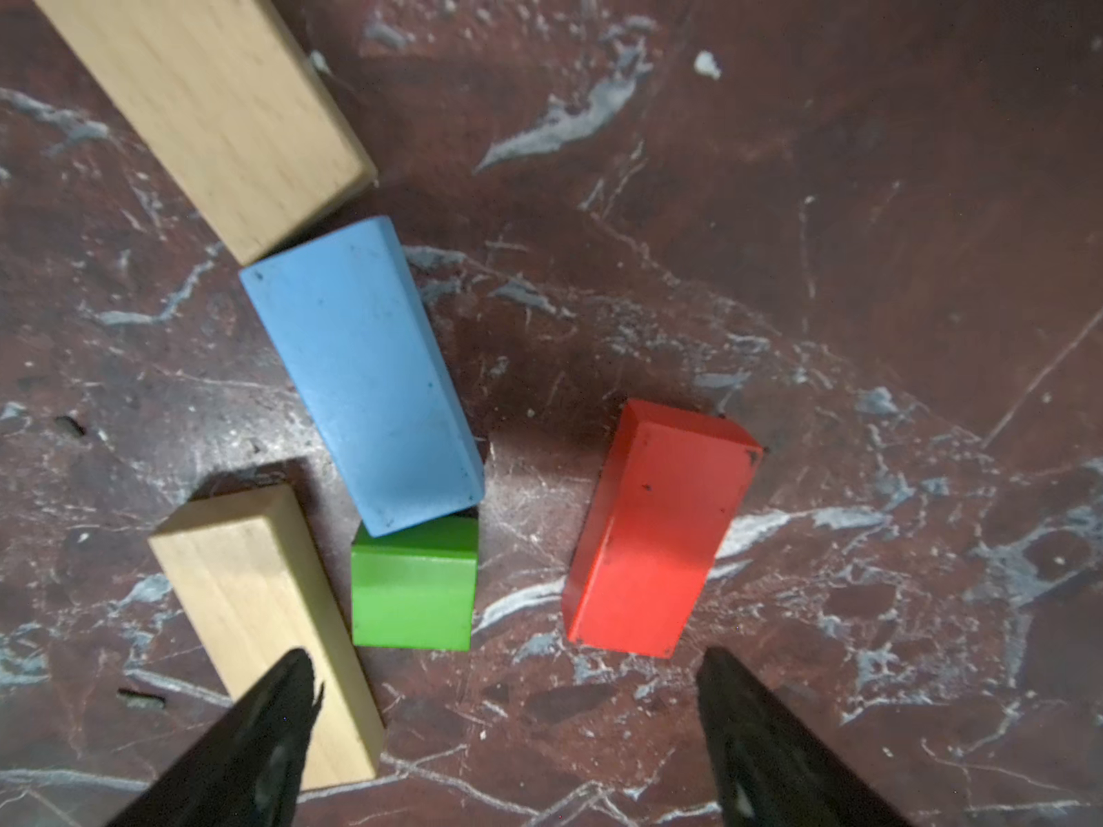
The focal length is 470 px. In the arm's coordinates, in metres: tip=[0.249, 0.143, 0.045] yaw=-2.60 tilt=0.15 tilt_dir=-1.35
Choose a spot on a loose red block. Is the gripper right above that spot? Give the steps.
Loose red block: pixel (655, 530)
Spot straight below the gripper: (501, 553)
Error right in the picture ≈ 0.037 m
Error up in the picture ≈ 0.016 m
Picture right, in the arm's axes = (cos(yaw), sin(yaw)) = (cos(-2.60), sin(-2.60)) = (-0.857, -0.516)
Picture up, in the arm's axes = (-sin(yaw), cos(yaw)) = (0.516, -0.857)
Move = error right × picture right + error up × picture up = 0.037 × (-0.857, -0.516) + 0.016 × (0.516, -0.857) = (-0.023, -0.033) m
Goal = tip + move = (0.249, 0.143) + (-0.023, -0.033) = (0.226, 0.110) m
Length of the move = √((-0.023)² + (-0.033)²) = 0.040 m
Lined up (within 0.02 m)? 0.040 ≥ 0.02, so no
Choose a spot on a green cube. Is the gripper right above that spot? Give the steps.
Green cube: pixel (411, 588)
Spot straight below the gripper: (501, 553)
Error right in the picture ≈ -0.022 m
Error up in the picture ≈ 0.002 m
Picture right, in the arm's axes = (cos(yaw), sin(yaw)) = (cos(-2.60), sin(-2.60)) = (-0.857, -0.516)
Picture up, in the arm's axes = (-sin(yaw), cos(yaw)) = (0.516, -0.857)
Move = error right × picture right + error up × picture up = -0.022 × (-0.857, -0.516) + 0.002 × (0.516, -0.857) = (0.020, 0.010) m
Goal = tip + move = (0.249, 0.143) + (0.020, 0.010) = (0.269, 0.153) m
Length of the move = √(0.020² + 0.010²) = 0.022 m
Lined up (within 0.02 m)? 0.022 ≥ 0.02, so no
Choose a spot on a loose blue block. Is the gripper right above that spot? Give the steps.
Loose blue block: pixel (362, 379)
Spot straight below the gripper: (501, 553)
Error right in the picture ≈ -0.029 m
Error up in the picture ≈ 0.053 m
Picture right, in the arm's axes = (cos(yaw), sin(yaw)) = (cos(-2.60), sin(-2.60)) = (-0.857, -0.516)
Picture up, in the arm's axes = (-sin(yaw), cos(yaw)) = (0.516, -0.857)
Move = error right × picture right + error up × picture up = -0.029 × (-0.857, -0.516) + 0.053 × (0.516, -0.857) = (0.052, -0.030) m
Goal = tip + move = (0.249, 0.143) + (0.052, -0.030) = (0.301, 0.113) m
Length of the move = √(0.052² + (-0.030)²) = 0.060 m
Lined up (within 0.02 m)? 0.060 ≥ 0.02, so no
